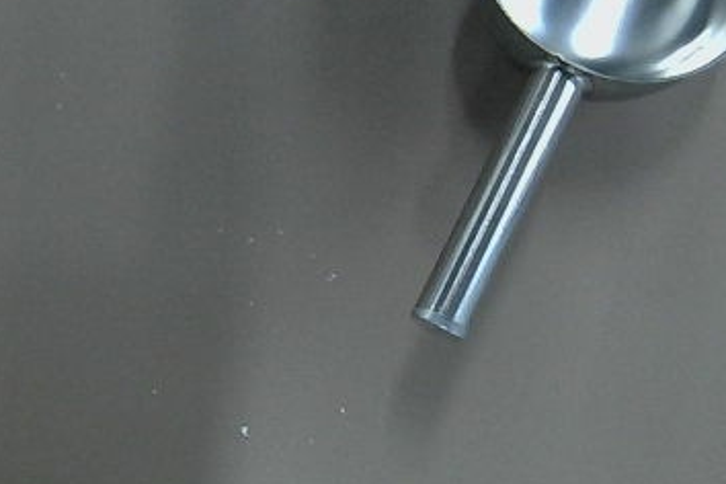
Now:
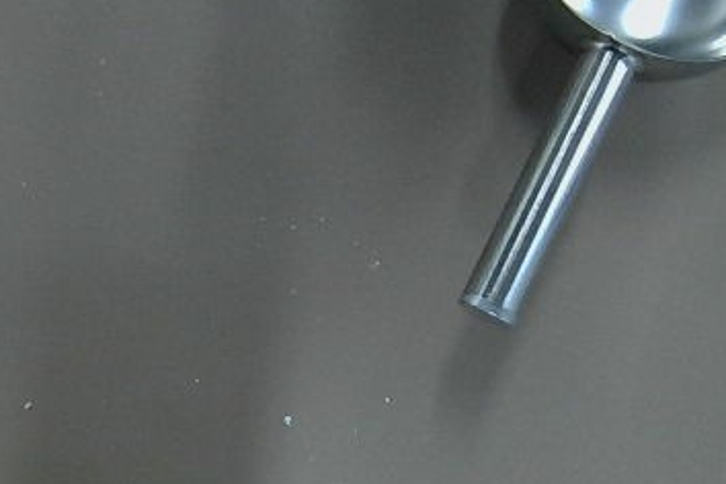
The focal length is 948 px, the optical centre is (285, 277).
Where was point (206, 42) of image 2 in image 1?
[165, 55]
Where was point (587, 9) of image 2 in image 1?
[538, 29]
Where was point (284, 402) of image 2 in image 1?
[240, 413]
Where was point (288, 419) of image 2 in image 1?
[244, 429]
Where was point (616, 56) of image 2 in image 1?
[564, 76]
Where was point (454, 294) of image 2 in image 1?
[407, 306]
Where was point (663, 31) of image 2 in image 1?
[611, 52]
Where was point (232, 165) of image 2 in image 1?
[191, 177]
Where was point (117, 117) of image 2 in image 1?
[76, 129]
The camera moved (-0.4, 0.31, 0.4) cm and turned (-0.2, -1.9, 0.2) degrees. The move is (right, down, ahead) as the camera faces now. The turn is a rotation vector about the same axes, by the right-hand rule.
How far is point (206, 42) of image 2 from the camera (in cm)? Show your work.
Same point in image 1: (165, 55)
Lens distortion: small
Without the rotation = (165, 55) rotated by (0.2, 1.9, -0.2) degrees = (196, 53)
Disparity in y = 53 − 42 = 11 px
Pixels from centre = 53 − 277 = -224 px
Depth = (focal length × move down − pixels from centre × move ahead) / disparity = (948 × 0.31 − (-224) × 0.4) / 11 = (293.88 − (-89.6)) / 11 = 383.48 / 11 = 34.9 cm
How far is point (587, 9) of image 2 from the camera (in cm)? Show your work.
Same point in image 1: (538, 29)
Lens distortion: small
Without the rotation = (538, 29) rotated by (0.2, 1.9, -0.2) degrees = (571, 22)
Disparity in x = 571 − 587 = -16 px
Pixels from centre = 571 − 285 = 286 px
Depth = (focal length × move right − pixels from centre × move ahead) / disparity = (948 × (-0.4) − 286 × 0.4) / (-16) = (-379.2 − 114.4) / (-16) = -493.6 / (-16) = 30.9 cm
